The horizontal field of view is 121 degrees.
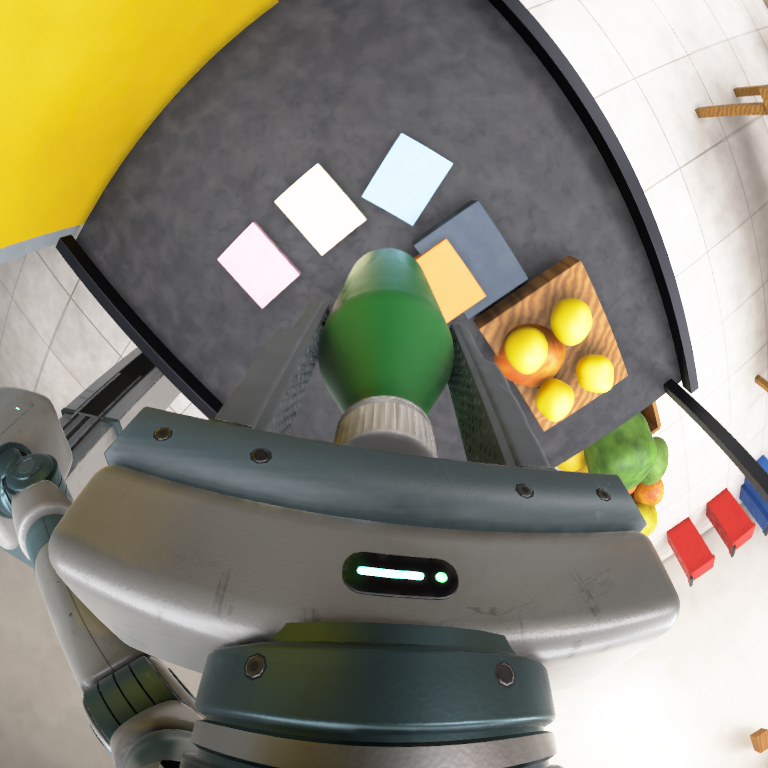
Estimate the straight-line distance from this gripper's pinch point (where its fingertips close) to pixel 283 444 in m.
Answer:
0.14

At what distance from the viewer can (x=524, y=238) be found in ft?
1.90

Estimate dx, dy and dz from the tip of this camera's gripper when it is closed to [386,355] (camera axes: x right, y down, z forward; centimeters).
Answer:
(-0.1, 1.9, -6.7)

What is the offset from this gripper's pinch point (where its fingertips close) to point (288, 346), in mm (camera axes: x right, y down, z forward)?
(-40, 15, -66)

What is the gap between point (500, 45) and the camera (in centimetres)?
40.3

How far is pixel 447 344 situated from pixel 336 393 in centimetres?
5.7

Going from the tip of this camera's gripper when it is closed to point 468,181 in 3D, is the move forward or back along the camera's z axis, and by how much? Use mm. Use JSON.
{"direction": "forward", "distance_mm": 330}

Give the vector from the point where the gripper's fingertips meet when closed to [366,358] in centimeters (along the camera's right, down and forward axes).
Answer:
(-0.9, 2.0, -6.6)

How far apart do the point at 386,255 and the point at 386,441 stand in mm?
194

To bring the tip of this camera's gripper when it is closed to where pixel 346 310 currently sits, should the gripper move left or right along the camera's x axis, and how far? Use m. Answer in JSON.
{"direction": "left", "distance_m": 0.019}

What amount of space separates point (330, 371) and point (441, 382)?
49 mm

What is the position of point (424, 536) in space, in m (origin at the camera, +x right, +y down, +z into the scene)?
(0.007, 0.027, 0.061)

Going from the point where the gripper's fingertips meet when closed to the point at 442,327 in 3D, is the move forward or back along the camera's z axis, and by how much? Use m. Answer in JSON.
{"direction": "back", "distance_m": 0.039}

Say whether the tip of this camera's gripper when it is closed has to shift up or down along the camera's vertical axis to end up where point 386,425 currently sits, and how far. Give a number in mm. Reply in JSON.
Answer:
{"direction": "down", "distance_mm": 42}

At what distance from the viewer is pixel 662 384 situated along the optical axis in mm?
721

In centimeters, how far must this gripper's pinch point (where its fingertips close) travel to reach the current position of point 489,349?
52.6

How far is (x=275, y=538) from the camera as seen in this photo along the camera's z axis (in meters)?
0.05

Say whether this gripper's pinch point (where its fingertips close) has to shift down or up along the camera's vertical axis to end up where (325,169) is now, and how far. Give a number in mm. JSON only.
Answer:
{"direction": "up", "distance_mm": 330}

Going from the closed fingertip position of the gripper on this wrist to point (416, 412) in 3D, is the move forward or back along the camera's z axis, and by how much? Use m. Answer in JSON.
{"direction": "back", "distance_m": 0.090}

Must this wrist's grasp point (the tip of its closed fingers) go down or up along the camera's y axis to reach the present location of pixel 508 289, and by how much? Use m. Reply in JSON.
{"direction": "up", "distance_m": 0.131}
